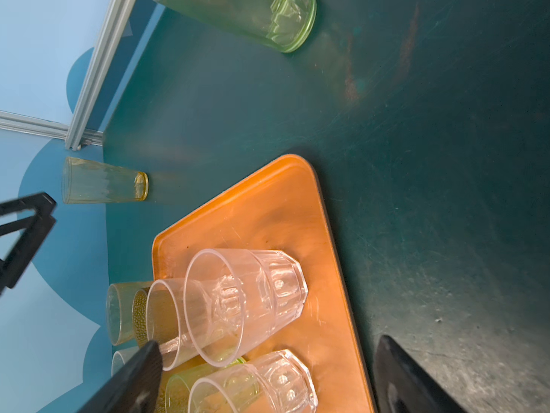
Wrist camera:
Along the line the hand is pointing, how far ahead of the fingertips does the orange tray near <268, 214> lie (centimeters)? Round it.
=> about 19 centimeters
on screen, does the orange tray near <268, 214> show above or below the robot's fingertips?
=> above
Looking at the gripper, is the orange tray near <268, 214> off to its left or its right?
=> right
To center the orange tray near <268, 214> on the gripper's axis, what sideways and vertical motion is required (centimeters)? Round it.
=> 1 centimeter right; 5 centimeters down
